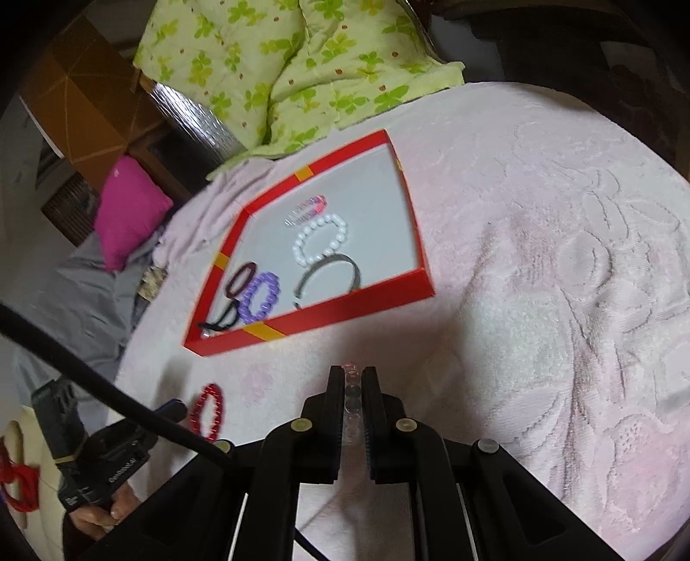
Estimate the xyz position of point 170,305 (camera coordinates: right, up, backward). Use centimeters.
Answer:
(-36.6, -0.2, -45.1)

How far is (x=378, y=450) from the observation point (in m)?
0.072

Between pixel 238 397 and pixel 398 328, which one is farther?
pixel 238 397

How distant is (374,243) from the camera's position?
8.69 inches

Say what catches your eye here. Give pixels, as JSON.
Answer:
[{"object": "pale pink bead bracelet", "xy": [351, 389]}]

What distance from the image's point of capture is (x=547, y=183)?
6.56 inches

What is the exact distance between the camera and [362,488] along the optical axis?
0.408ft

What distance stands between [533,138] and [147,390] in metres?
0.658

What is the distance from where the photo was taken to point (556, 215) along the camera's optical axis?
0.491ft

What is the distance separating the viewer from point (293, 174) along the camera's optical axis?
360 millimetres

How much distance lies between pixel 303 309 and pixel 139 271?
799 mm

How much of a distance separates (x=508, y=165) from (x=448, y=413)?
0.762 feet

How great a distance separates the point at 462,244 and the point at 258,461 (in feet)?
0.617

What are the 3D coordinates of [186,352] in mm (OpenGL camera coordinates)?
(-226, -67, -312)

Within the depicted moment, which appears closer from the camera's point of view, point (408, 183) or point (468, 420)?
point (468, 420)

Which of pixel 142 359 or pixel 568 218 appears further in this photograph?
pixel 142 359

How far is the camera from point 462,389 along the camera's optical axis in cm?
12.9

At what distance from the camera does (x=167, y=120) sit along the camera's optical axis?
2.337 feet
